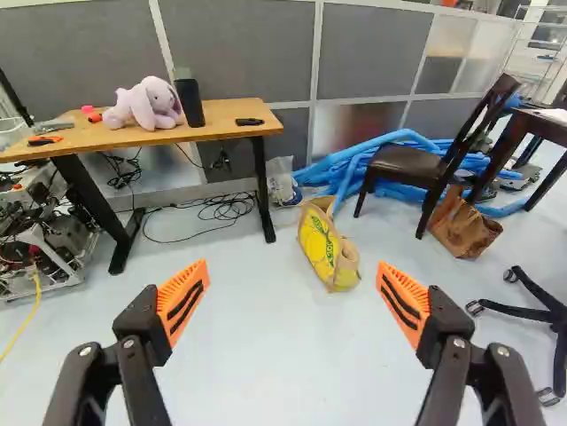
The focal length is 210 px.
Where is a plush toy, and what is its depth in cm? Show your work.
Location: (145, 105)
Opposite edges: (140, 82), (144, 128)
Size in pixels = sqrt((144 - 140)^2 + (128 - 82)^2) = 46 px
Actual size ≈ 16.6 cm
Depth = focal length * actual size / size in pixels = 210 * 16.6 / 46 = 75.8 cm
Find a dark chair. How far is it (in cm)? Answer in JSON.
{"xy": [414, 164], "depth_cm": 126.6}
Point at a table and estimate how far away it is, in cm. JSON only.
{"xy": [235, 120], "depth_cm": 99.1}
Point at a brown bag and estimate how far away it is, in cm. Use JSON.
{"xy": [462, 224], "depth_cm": 123.8}
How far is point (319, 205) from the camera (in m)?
1.230
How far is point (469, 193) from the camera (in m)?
1.395
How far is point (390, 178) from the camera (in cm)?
127.6
